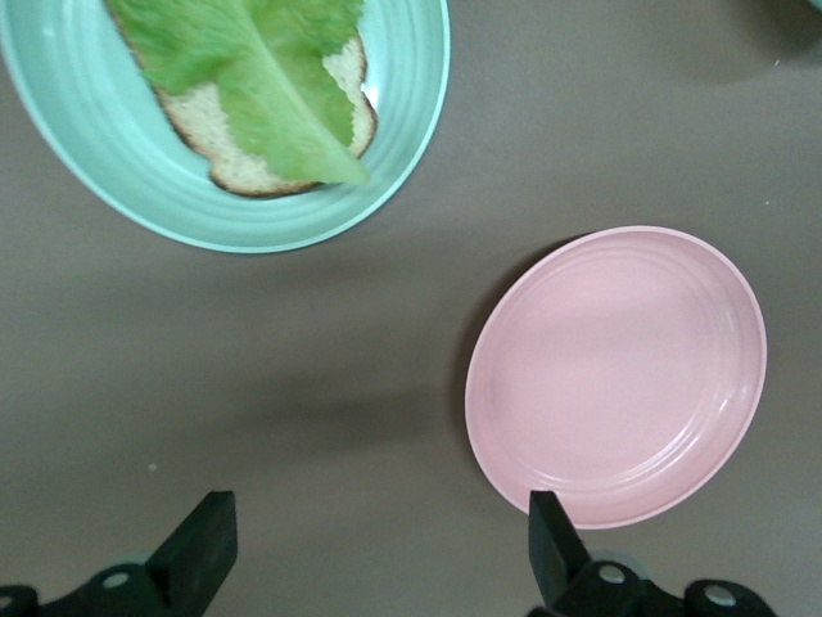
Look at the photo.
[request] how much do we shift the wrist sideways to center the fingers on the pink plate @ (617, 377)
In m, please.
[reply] Right by 0.14 m
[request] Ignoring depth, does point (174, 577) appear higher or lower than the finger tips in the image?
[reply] Lower
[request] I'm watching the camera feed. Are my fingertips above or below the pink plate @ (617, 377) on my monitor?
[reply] Below
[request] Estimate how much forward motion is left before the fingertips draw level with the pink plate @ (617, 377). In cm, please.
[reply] 16 cm
